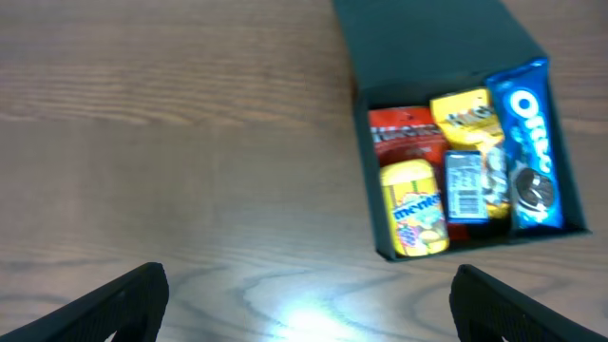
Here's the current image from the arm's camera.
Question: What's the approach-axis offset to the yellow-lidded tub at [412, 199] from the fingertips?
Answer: Approx. 186 millimetres.

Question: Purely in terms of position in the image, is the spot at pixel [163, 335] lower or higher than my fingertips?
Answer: Lower.

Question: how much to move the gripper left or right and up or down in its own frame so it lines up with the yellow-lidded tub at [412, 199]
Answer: 104 millimetres right and 84 millimetres down.

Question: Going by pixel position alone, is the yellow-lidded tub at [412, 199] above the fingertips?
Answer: Yes.

